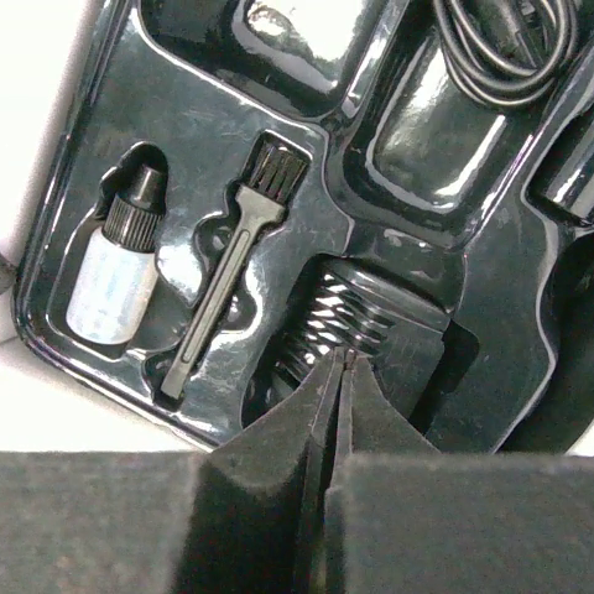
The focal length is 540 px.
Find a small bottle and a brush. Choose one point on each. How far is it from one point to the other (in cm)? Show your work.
Small bottle: pixel (116, 275), depth ≈ 14.8 cm
Brush: pixel (265, 188), depth ≈ 13.8 cm
Difference across the image ≈ 4.8 cm
Depth difference = 14.8 - 13.8 = 1.0 cm
Straight-line distance = sqrt(difference across the image^2 + depth difference^2) = sqrt(4.8^2 + 1.0^2) = 4.9 cm
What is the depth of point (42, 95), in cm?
13.6
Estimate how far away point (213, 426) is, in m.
0.155
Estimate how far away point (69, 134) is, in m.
0.139
